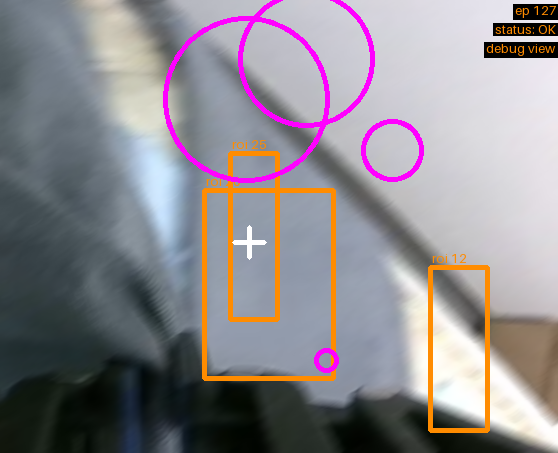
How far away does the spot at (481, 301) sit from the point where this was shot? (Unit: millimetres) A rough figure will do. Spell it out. One thousand six hundred fifty-eight millimetres
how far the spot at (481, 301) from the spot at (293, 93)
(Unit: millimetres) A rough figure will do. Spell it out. Nine hundred twenty-six millimetres
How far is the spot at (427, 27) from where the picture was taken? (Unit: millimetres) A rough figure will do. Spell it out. Seven hundred seventy-one millimetres
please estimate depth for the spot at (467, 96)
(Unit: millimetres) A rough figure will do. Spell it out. Eight hundred seventy millimetres
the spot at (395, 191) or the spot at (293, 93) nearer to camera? The spot at (293, 93)
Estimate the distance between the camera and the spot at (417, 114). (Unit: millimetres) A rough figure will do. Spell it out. Nine hundred sixty-three millimetres
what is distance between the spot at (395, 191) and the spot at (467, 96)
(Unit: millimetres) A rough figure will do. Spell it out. Three hundred ninety-three millimetres
